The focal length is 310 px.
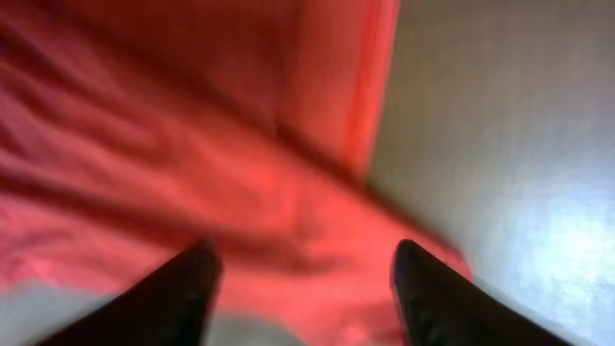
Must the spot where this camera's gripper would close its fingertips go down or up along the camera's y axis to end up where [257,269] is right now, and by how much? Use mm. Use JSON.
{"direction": "down", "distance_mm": 32}

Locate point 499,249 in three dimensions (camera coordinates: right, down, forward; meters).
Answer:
(0.100, 0.040, 0.159)

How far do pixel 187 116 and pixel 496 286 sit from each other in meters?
0.198

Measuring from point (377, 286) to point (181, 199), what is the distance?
0.450 ft

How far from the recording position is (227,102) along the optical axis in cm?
17.8

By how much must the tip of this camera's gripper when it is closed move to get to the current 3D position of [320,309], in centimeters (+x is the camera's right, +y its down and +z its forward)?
(1.1, 5.7, 11.1)

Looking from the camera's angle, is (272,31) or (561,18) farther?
(272,31)

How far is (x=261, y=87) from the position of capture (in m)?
0.170

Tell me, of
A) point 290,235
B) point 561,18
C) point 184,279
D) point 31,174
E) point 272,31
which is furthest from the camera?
point 31,174

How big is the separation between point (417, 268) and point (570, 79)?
112 mm

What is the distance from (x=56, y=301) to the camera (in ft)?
0.935

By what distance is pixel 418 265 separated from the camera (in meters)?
0.085

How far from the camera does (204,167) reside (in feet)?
0.643

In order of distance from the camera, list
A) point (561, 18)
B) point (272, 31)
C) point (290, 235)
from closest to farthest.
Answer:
point (561, 18)
point (272, 31)
point (290, 235)

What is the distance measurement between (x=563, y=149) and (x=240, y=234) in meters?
0.179

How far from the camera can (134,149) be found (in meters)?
0.205

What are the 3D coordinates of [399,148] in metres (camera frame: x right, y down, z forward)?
(0.048, -0.012, 0.159)

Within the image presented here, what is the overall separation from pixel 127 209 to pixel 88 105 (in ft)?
0.244

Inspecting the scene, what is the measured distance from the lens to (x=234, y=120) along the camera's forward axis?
0.181 meters

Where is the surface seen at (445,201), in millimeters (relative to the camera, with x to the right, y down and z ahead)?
(72, 15, 160)

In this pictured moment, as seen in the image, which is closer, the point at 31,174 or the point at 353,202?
the point at 353,202

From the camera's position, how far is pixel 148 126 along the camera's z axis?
0.646 ft

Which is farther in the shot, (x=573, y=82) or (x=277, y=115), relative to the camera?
(x=277, y=115)

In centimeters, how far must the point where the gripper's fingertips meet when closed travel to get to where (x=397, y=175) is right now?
9.1

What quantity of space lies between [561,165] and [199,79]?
0.188 meters

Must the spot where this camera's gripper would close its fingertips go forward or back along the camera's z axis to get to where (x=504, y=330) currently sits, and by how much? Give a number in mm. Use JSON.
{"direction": "back", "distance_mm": 44}

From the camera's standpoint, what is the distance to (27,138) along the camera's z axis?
0.698ft
